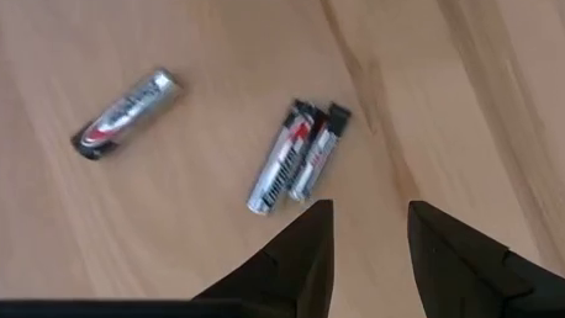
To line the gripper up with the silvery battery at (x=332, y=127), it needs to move 15 mm left.
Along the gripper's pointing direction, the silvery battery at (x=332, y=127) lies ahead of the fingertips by 66 mm.
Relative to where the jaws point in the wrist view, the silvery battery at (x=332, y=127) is 6 mm up.
